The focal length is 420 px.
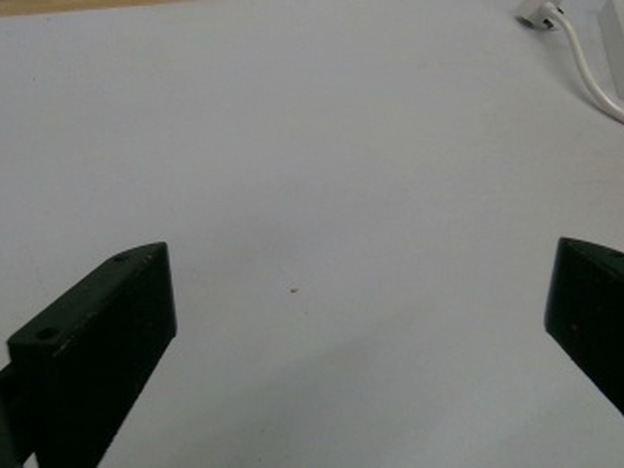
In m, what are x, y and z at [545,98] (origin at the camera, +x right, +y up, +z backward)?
(0.182, 0.106, -0.326)

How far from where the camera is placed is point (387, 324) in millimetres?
178

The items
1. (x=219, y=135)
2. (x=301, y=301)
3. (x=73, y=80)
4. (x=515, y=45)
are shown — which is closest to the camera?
(x=301, y=301)

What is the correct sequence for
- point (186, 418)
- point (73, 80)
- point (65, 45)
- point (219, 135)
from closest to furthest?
point (186, 418), point (219, 135), point (73, 80), point (65, 45)

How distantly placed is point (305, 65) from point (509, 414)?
0.887 ft

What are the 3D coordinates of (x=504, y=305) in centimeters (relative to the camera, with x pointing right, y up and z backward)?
(8.7, -3.2, -19.0)

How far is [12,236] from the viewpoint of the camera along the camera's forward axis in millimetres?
190

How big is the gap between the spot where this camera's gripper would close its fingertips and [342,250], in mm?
90

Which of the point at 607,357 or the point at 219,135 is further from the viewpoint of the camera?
the point at 219,135

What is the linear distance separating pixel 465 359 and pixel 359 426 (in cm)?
5.3

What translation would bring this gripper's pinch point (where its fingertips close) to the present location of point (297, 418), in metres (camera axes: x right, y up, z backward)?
(-0.016, -0.057, -0.035)

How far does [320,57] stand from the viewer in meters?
0.335

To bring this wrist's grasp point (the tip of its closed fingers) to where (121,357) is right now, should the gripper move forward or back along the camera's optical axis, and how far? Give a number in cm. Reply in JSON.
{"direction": "back", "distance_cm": 3.8}

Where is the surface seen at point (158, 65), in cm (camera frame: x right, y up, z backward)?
(-10.9, 12.1, -30.2)

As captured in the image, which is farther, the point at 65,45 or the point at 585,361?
the point at 65,45

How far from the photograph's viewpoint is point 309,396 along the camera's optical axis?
155 mm

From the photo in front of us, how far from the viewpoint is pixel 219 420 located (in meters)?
0.146

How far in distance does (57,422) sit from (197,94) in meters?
0.254

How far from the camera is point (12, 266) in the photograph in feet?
0.591

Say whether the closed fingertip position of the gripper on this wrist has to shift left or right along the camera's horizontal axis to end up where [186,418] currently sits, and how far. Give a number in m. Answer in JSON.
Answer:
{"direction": "left", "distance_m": 0.054}

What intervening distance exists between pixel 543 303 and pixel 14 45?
14.73 inches

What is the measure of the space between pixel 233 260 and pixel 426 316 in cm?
8.9

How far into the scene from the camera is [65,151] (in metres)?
0.232

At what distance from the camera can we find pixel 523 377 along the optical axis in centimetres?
16.7

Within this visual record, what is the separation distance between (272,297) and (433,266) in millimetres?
79

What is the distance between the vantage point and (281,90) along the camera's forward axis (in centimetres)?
29.5

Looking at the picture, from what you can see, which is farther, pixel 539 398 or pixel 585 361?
pixel 539 398
